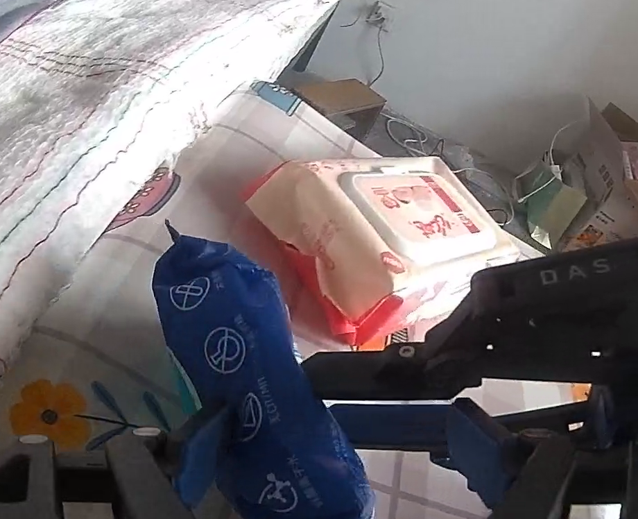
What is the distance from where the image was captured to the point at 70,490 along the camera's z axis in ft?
0.28

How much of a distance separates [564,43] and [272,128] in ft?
5.09

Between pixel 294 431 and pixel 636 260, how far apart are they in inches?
4.12

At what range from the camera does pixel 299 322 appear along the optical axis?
0.29 metres

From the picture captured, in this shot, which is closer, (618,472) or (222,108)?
(618,472)

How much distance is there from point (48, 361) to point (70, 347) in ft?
0.04

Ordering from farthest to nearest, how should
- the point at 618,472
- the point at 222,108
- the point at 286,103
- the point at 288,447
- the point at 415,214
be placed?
the point at 286,103, the point at 222,108, the point at 415,214, the point at 288,447, the point at 618,472

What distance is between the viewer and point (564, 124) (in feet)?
5.53

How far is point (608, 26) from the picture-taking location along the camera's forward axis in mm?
1434

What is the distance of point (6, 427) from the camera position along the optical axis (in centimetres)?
17.3

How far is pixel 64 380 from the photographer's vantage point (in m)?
0.20

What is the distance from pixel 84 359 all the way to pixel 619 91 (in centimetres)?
192.0

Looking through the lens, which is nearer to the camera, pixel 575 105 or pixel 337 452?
pixel 337 452

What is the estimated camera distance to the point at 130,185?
0.26 m

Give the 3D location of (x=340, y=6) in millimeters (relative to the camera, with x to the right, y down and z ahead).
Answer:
(64, -858, 1604)

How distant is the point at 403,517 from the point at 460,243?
6.88 inches

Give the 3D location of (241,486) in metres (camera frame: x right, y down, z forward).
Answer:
(-0.023, 0.064, 0.136)

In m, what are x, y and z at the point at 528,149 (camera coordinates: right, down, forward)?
(0.771, -0.415, 1.775)

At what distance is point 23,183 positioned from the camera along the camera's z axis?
192 mm

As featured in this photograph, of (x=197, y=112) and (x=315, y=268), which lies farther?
(x=197, y=112)

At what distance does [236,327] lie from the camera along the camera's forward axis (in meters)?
0.15

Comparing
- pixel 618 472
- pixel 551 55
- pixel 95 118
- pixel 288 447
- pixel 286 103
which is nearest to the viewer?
pixel 618 472

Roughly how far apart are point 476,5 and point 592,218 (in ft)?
2.63
